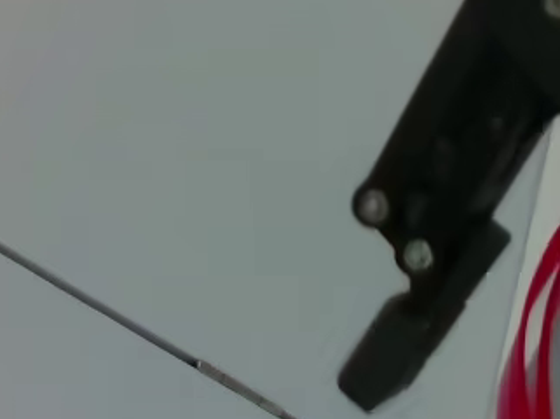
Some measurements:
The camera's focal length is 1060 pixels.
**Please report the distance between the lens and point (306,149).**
46.4 cm from the camera.

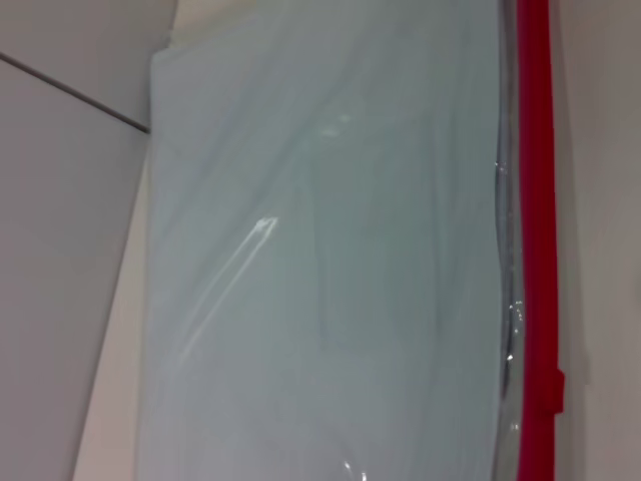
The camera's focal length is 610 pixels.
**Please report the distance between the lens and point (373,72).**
29.2 cm from the camera.

